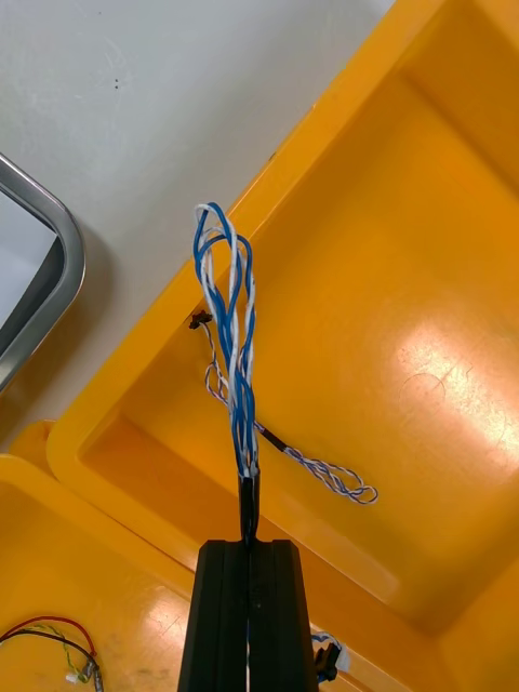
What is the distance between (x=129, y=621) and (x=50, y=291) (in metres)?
0.240

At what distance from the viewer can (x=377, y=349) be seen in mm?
275

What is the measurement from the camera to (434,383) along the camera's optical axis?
0.925 ft

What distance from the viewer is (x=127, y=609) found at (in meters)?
0.302

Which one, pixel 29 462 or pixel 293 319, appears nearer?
pixel 29 462

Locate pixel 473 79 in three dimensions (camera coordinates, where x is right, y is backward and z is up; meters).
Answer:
(0.116, -0.219, 0.138)

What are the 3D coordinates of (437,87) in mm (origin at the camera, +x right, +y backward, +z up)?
(105, -238, 146)

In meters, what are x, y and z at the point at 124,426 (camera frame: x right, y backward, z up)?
(-0.078, -0.266, -0.051)

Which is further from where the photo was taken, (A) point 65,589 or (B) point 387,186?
(A) point 65,589

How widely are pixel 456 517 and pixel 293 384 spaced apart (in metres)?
0.158

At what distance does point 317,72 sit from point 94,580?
0.356 metres

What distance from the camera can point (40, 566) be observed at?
290 millimetres

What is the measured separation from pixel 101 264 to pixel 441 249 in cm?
21.0

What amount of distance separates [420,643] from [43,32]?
1.509 feet

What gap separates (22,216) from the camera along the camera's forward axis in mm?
242

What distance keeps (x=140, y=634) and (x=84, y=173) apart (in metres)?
0.315

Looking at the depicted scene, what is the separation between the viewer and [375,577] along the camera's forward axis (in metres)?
0.311

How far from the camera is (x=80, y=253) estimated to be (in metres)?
0.224

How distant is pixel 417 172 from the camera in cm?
25.6

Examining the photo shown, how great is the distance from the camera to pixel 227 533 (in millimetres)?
251

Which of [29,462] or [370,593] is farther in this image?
[370,593]

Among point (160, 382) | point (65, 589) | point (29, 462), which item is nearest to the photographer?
point (29, 462)

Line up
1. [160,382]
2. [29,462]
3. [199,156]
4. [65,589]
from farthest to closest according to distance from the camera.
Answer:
1. [65,589]
2. [160,382]
3. [199,156]
4. [29,462]
